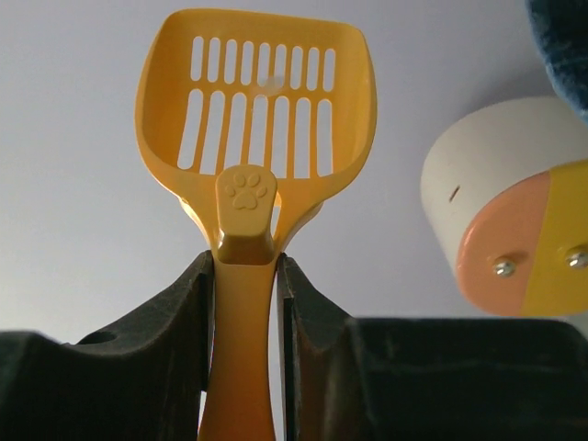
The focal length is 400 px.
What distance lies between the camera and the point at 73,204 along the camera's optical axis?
63.6cm

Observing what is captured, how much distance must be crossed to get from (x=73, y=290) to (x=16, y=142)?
11.60 inches

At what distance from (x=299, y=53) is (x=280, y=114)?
0.118 feet

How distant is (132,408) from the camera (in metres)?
0.057

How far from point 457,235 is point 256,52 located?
349mm

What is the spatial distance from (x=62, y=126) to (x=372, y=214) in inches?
19.73

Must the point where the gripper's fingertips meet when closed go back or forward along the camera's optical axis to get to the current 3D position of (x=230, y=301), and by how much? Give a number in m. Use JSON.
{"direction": "back", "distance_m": 0.022}

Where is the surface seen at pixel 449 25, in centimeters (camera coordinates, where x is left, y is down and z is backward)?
(-19.8, -24.9, -52.0)

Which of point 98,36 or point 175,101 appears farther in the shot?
point 98,36

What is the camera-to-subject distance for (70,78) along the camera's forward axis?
0.539m

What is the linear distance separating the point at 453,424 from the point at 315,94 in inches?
7.16

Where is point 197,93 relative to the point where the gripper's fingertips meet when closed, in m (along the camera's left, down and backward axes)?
(0.032, -0.082, -0.048)

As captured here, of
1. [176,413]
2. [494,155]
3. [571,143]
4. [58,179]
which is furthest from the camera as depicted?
[58,179]

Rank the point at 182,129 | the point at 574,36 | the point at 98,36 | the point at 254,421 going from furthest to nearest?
the point at 98,36 → the point at 574,36 → the point at 182,129 → the point at 254,421

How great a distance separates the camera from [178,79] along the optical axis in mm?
192

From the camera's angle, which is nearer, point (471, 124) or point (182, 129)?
point (182, 129)

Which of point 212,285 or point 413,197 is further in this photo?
point 413,197

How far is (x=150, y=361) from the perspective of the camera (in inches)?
2.50

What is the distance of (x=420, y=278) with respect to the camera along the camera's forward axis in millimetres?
725

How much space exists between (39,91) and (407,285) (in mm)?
673

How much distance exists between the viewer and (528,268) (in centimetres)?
46.7

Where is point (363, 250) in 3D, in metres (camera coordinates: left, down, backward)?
(-0.118, 0.051, -0.697)

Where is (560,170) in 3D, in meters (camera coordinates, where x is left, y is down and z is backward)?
(-0.255, -0.048, -0.398)

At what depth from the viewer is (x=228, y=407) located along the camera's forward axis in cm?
11.4

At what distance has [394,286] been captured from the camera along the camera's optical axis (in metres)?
0.735

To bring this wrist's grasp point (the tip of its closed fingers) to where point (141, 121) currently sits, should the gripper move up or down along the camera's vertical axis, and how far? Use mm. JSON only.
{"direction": "up", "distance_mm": 59}

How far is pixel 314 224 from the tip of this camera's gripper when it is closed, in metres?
0.528
